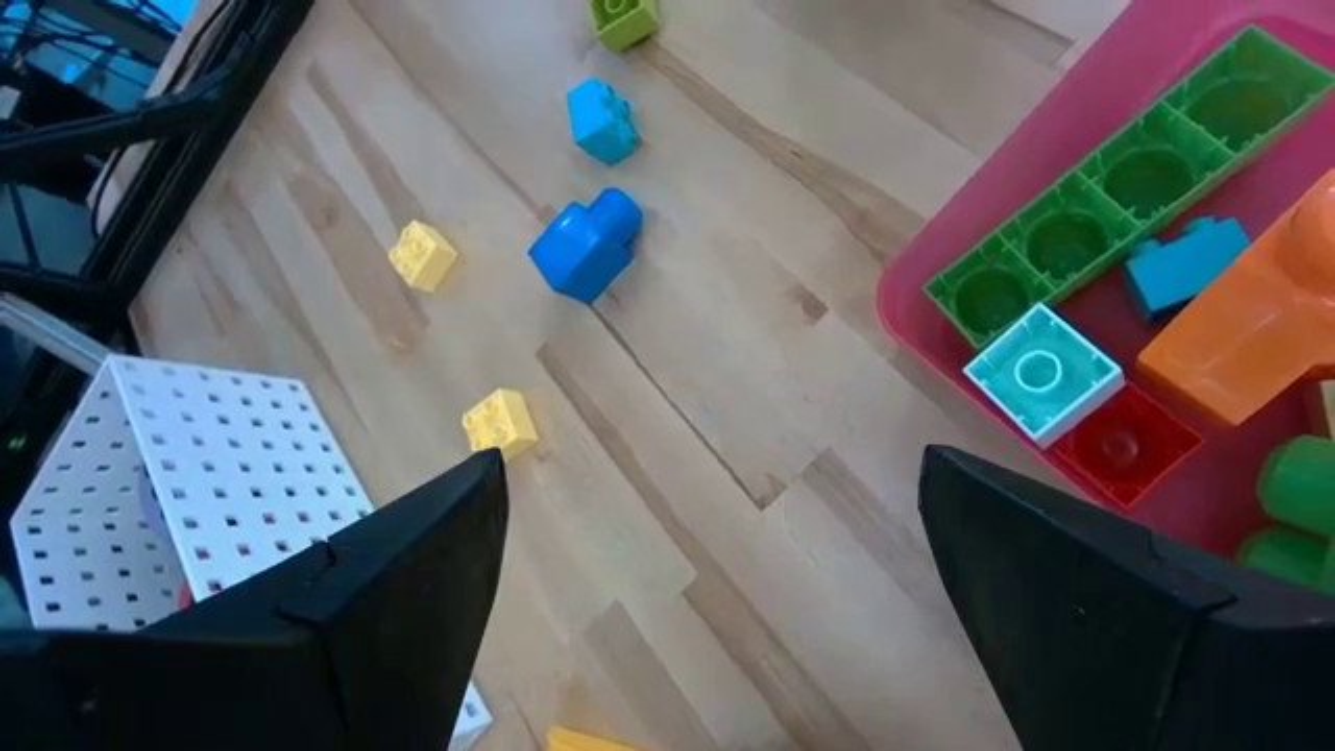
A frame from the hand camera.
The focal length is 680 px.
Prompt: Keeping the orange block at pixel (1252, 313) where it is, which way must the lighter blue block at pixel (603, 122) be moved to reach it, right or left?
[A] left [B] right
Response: B

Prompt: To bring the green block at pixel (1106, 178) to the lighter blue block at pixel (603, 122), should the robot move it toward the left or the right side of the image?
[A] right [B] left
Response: B

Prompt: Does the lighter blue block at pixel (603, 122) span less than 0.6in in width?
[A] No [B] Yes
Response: A

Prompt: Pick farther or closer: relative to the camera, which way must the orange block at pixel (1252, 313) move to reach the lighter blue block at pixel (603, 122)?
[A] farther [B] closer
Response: A

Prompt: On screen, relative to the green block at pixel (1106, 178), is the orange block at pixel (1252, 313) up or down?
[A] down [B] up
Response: A

